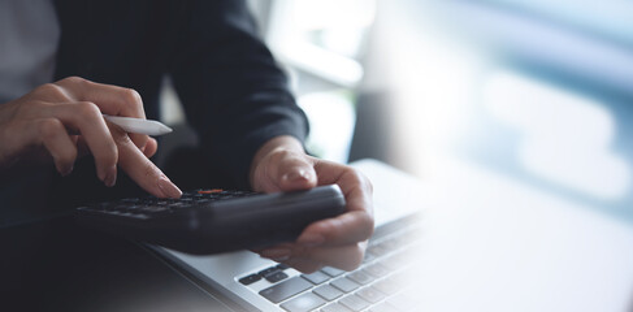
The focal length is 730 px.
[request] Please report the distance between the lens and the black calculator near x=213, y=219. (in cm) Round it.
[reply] approx. 38 centimeters
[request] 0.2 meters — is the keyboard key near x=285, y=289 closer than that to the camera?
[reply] nope
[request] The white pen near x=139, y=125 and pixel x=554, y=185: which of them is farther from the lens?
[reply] pixel x=554, y=185
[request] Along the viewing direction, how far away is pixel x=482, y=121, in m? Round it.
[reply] approx. 0.66 meters
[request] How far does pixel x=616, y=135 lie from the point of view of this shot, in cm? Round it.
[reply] approx. 57 centimeters
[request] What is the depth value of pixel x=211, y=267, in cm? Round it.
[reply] approx. 51 centimeters
